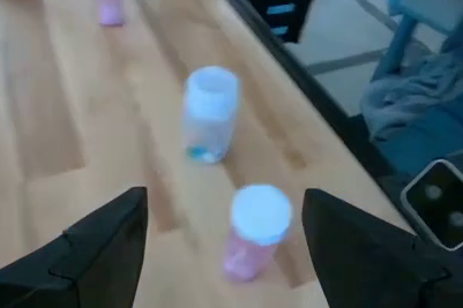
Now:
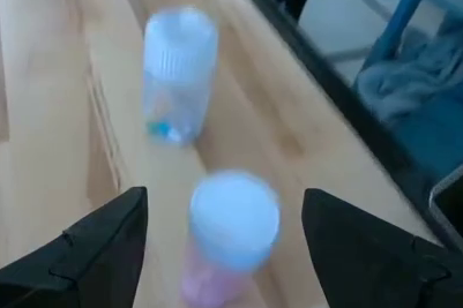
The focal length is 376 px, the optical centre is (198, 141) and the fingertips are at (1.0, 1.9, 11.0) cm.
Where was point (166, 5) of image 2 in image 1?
[189, 49]
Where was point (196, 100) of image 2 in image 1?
[223, 130]
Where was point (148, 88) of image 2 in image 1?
[186, 122]
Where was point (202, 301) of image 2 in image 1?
[239, 275]
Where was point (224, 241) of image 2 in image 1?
[252, 233]
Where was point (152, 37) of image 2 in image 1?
[193, 88]
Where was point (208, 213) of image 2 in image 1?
[240, 215]
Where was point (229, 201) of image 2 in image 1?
[257, 205]
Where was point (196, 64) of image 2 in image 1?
[224, 106]
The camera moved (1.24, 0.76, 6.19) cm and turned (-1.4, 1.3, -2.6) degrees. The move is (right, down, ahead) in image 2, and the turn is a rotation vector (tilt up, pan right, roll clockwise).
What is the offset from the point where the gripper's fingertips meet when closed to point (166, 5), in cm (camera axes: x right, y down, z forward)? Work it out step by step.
Match in image 1: (189, 49)
Lens distortion: small
Corrected for the turn = (189, 49) rotated by (1.4, -1.3, 2.6) degrees = (185, 39)
Shift in y = 39 - 5 = 34 px
Pixels from centre = 39 - 141 = -102 px
Depth = (focal length * move down - pixels from centre * move ahead) / shift = (376 * 0.76 - (-102) * 6.19) / 34 = (285.76 - (-631.38)) / 34 = 917.14 / 34 = 27.0 cm
Right of the camera = (x - centre x) * depth / focal length = (166 - 198) * 27.0 / 376 = -2.3 cm
Down from the camera = (y - centre y) * depth / focal length = (5 - 141) * 27.0 / 376 = -9.8 cm
From the fingertips = (right, down, depth) - fingertips = (-2.3, -9.8, 27.0) - (1.0, 1.9, 11.0) = (-3.3, -11.7, 16.0) cm
Between the fingers? no
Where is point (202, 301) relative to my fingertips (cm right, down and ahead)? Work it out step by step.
Match in image 1: (239, 275)
Lens distortion: small
Corrected for the turn = (239, 275) rotated by (1.4, -1.3, 2.6) degrees = (224, 266)
Shift in y = 266 - 301 = -35 px
Pixels from centre = 266 - 141 = 125 px
Depth = (focal length * move down - pixels from centre * move ahead) / shift = (376 * 0.76 - 125 * 6.19) / (-35) = (285.76 - 773.75) / (-35) = -487.99 / (-35) = 13.9 cm
Right of the camera = (x - centre x) * depth / focal length = (202 - 198) * 13.9 / 376 = 0.1 cm
Down from the camera = (y - centre y) * depth / focal length = (301 - 141) * 13.9 / 376 = 5.9 cm
From the fingertips = (right, down, depth) - fingertips = (0.1, 5.9, 13.9) - (1.0, 1.9, 11.0) = (-0.9, 4.0, 2.9) cm
Between the fingers? no
